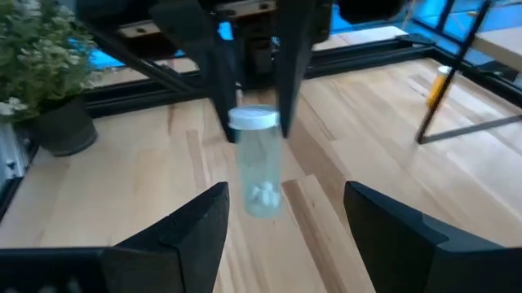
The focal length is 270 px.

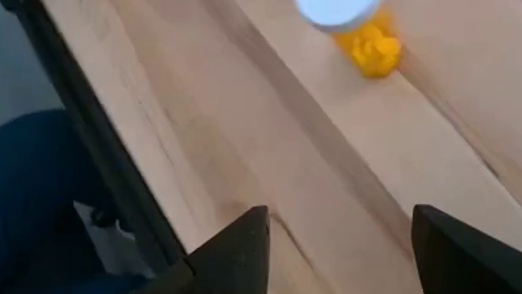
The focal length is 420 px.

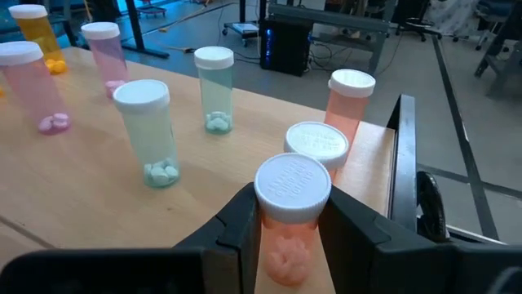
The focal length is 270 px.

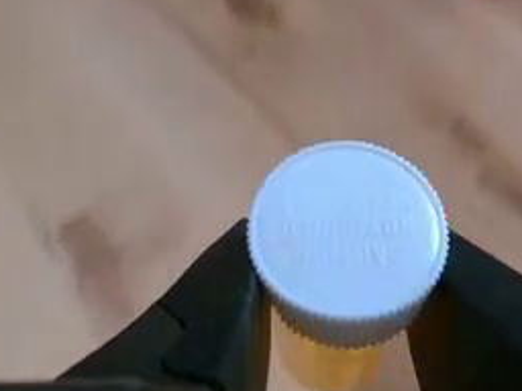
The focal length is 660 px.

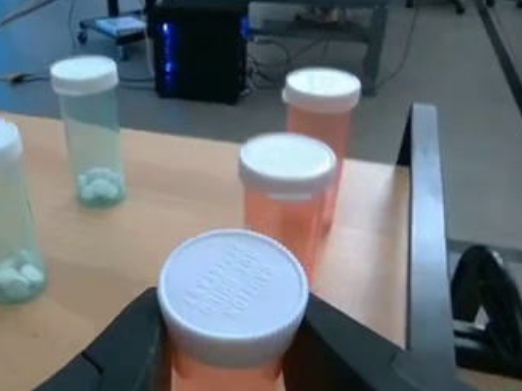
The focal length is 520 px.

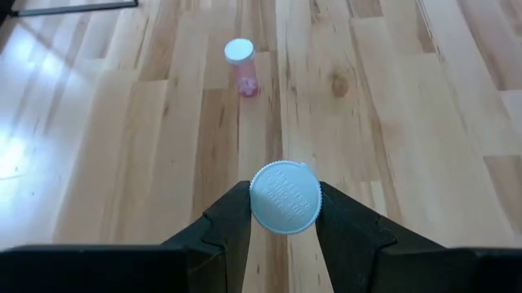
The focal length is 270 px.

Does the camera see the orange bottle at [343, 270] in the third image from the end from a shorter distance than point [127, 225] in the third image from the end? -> Yep
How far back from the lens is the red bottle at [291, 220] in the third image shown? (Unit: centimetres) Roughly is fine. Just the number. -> 9
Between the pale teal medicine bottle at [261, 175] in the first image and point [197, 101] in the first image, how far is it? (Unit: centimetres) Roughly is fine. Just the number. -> 36
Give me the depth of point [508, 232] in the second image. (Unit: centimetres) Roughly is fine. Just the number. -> 14
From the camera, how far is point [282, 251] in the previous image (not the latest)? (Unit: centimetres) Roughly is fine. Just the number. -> 10
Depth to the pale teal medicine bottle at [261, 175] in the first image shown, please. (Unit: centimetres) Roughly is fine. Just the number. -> 15
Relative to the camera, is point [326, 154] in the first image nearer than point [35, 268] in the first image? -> Nope
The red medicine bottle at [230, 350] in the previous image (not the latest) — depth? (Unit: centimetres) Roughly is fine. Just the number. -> 9
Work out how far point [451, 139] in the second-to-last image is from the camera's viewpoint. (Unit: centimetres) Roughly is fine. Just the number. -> 252
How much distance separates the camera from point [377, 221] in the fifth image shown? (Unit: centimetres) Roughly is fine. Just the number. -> 23
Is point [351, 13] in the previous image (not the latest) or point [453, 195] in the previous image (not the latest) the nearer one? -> point [453, 195] in the previous image (not the latest)
